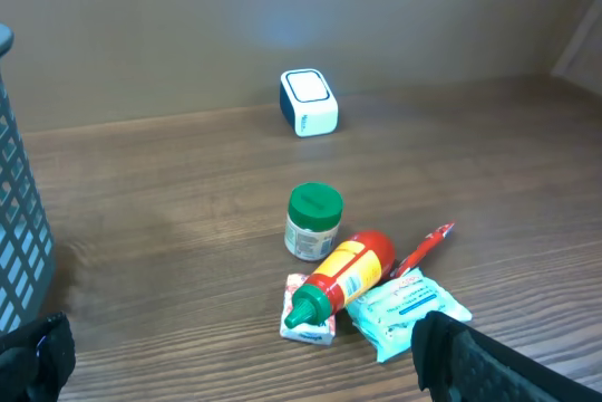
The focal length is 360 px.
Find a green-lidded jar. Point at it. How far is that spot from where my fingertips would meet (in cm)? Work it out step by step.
Where the fingertips would meet: at (245, 330), depth ≈ 9.5 cm
Green-lidded jar: at (316, 207), depth ≈ 43.8 cm
Ahead = object depth − fingertip depth = 43.8 − 9.5 = 34.3 cm
Right of the fingertips ≈ 8.2 cm
Down from the fingertips ≈ -2.8 cm
Total distance = √(ahead² + right² + down²) = √(34.3² + 8.2² + (-2.8)²) = 35.4 cm
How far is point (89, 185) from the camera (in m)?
0.596
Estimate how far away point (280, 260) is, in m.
0.480
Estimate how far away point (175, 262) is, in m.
0.478
